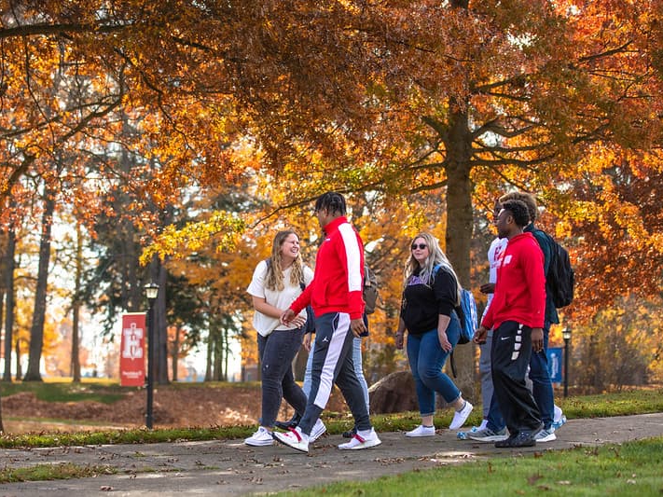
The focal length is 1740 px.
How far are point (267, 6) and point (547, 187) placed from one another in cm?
1264

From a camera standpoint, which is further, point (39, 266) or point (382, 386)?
point (39, 266)

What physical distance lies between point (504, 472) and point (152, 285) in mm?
27214

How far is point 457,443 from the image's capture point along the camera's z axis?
16.1 m

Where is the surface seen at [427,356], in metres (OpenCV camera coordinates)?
(0.92, 1.03, 16.65)

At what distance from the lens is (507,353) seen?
14.4 metres

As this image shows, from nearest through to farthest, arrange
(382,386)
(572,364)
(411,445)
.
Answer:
(411,445) → (382,386) → (572,364)

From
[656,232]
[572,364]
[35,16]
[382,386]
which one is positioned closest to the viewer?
[35,16]

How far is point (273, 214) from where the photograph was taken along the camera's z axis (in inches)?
1249

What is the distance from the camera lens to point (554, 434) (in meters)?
16.5

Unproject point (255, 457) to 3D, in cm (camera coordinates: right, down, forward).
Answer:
(-65, 177, 1477)

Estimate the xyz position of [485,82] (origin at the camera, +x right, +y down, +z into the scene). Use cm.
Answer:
(248, -267, 2805)

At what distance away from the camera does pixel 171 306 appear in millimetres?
69031

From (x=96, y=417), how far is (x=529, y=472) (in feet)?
134

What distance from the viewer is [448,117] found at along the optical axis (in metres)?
28.0

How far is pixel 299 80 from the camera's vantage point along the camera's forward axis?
19.4m

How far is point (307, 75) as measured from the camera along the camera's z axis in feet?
63.3

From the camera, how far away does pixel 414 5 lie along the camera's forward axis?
69.6 ft

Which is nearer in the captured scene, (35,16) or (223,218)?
(35,16)

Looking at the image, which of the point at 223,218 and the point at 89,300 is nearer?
the point at 223,218

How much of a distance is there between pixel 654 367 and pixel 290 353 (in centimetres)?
5161

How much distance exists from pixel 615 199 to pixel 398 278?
16.5 metres

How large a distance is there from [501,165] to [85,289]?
131 ft
